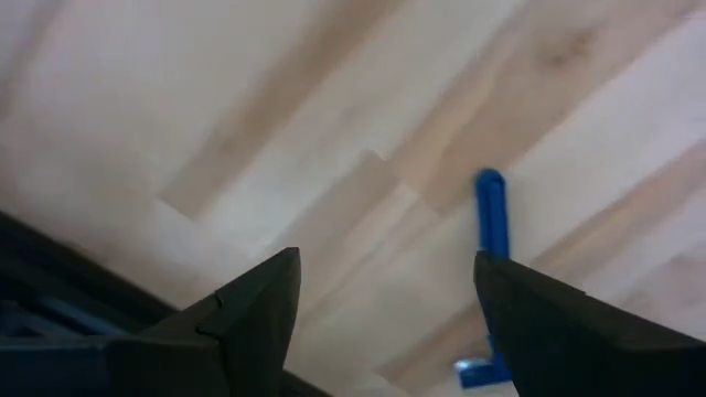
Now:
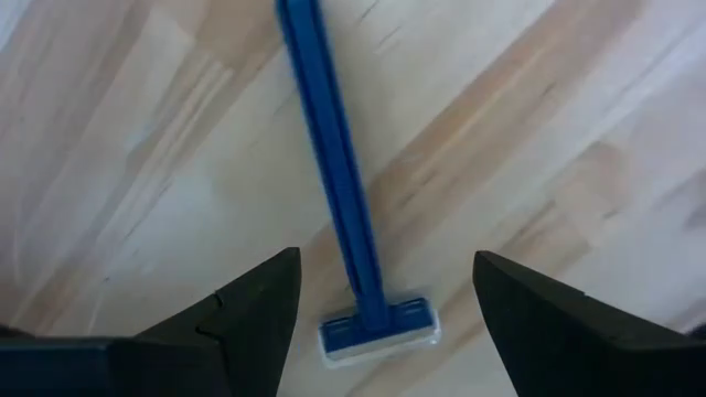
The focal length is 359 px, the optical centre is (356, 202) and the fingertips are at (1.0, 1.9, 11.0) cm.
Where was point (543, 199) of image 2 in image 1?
[633, 291]
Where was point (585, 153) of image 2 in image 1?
[666, 263]
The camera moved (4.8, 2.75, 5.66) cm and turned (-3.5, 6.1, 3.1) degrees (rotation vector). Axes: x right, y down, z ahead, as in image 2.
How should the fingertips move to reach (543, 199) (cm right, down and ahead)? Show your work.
Same point in image 1: (633, 291)
Lens distortion: small
With the camera's turn undone = (633, 291) rotated by (3.5, -6.1, -3.1) degrees = (577, 250)
Parallax in y = 250 - 199 = 51 px
Pixels from centre = 250 - 202 = 48 px
Depth = (focal length * move down - pixels from centre * move ahead) / parallax = (359 * 2.75 - 48 * 5.66) / 51 = (987.25 - 271.68) / 51 = 715.57 / 51 = 14.0 cm
Right of the camera = (x - centre x) * depth / focal length = (543 - 356) * 14.0 / 359 = 7.3 cm
Down from the camera = (y - centre y) * depth / focal length = (199 - 202) * 14.0 / 359 = -0.1 cm
Offset = (right, down, depth) - fingertips = (7.3, -0.1, 14.0) - (1.0, 1.9, 11.0) = (6.3, -2.0, 3.0) cm
If I closed now, would that point be between the fingertips? no
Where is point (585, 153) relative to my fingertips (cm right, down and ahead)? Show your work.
Same point in image 1: (666, 263)
Lens distortion: small
With the camera's turn undone = (666, 263) rotated by (3.5, -6.1, -3.1) degrees = (605, 222)
Parallax in y = 222 - 153 = 69 px
Pixels from centre = 222 - 202 = 20 px
Depth = (focal length * move down - pixels from centre * move ahead) / parallax = (359 * 2.75 - 20 * 5.66) / 69 = (987.25 - 113.2) / 69 = 874.05 / 69 = 12.7 cm
Right of the camera = (x - centre x) * depth / focal length = (585 - 356) * 12.7 / 359 = 8.1 cm
Down from the camera = (y - centre y) * depth / focal length = (153 - 202) * 12.7 / 359 = -1.7 cm
Offset = (right, down, depth) - fingertips = (8.1, -1.7, 12.7) - (1.0, 1.9, 11.0) = (7.1, -3.6, 1.7) cm
If I closed now, would that point be between the fingertips? no
